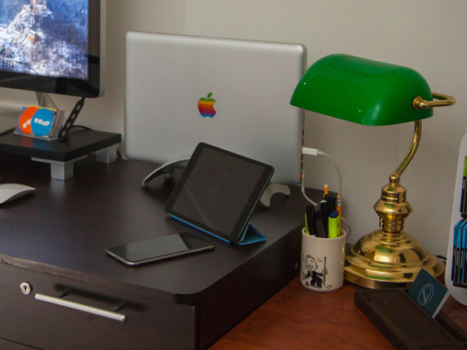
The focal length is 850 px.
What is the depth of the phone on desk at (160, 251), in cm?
137.9
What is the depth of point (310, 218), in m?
1.500
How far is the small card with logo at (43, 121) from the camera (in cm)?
188.3
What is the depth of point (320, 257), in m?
1.494
